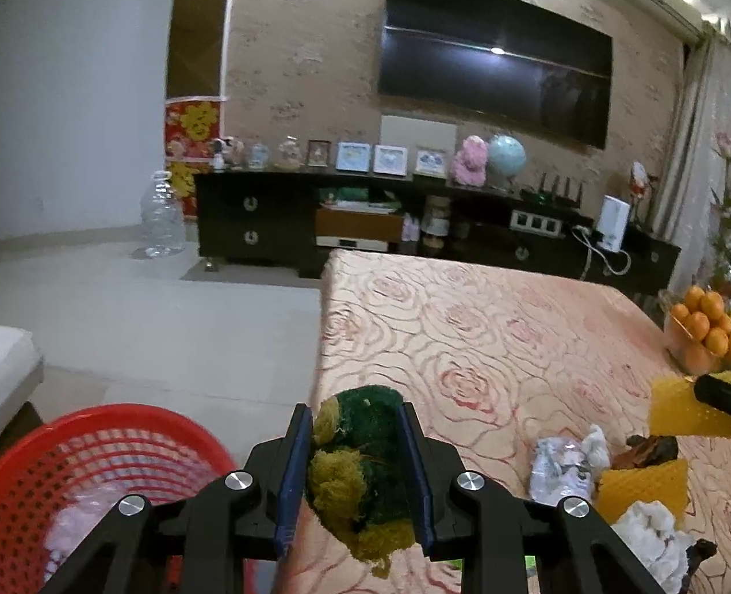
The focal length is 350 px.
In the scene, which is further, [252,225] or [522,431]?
[252,225]

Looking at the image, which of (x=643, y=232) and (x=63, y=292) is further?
(x=643, y=232)

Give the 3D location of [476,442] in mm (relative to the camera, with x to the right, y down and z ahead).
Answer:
(99, 126, 283)

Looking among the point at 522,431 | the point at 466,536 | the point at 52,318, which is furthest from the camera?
the point at 52,318

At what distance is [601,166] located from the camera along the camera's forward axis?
1618 mm

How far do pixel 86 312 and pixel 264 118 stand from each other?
3.960 ft

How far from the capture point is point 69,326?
100.2 centimetres

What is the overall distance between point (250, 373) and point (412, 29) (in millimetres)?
1541

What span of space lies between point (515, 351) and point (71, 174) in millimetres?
2502

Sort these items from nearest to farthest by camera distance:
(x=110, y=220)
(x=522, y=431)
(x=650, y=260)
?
(x=522, y=431)
(x=650, y=260)
(x=110, y=220)

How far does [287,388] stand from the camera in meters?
0.892

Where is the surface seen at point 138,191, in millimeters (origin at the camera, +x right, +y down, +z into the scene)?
(-1289, -639, 1684)

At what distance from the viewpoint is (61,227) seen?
5.669 ft

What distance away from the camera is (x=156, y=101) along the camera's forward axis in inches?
57.17

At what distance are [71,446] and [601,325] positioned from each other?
71.7 cm

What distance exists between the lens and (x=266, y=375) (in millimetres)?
924

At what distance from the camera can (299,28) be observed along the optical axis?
4.430 feet

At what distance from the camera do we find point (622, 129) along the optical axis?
150.1 cm

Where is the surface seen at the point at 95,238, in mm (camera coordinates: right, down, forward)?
(-1694, -415, 1757)

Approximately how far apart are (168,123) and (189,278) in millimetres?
888

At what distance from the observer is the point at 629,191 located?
150.8 centimetres

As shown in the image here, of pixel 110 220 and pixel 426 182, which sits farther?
pixel 110 220

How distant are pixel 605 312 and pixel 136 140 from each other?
2.174 m
